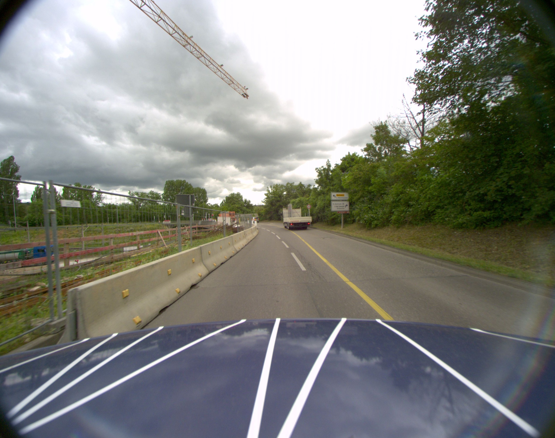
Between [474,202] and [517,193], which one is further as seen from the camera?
[474,202]

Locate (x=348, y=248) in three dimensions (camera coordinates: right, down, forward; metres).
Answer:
(3.50, 1.35, 9.69)

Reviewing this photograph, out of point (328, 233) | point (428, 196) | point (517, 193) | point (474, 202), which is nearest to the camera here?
point (517, 193)

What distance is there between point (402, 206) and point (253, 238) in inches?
407

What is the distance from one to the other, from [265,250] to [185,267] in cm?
579

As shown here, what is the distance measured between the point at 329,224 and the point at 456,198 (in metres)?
17.2

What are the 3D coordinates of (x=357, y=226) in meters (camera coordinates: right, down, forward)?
(6.52, 0.45, 16.15)

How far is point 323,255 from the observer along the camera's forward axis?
839 centimetres

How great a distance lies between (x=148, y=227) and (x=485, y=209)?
73.7m

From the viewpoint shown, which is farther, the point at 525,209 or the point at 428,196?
the point at 428,196

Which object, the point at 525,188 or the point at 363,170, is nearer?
the point at 525,188

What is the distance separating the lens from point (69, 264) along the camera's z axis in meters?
30.8

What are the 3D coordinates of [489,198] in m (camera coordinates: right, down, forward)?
(6.63, -0.72, 6.13)

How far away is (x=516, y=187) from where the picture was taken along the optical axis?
590 cm

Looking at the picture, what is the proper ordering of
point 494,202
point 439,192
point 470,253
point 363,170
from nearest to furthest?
point 494,202
point 470,253
point 439,192
point 363,170

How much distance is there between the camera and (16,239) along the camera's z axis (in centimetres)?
4804

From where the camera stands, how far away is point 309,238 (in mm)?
14948

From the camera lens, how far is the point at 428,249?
808cm

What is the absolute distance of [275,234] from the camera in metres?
19.2

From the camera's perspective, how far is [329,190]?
85.4 feet

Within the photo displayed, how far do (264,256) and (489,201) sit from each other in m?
8.05

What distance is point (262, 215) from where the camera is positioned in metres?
59.1

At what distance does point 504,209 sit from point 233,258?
9700mm
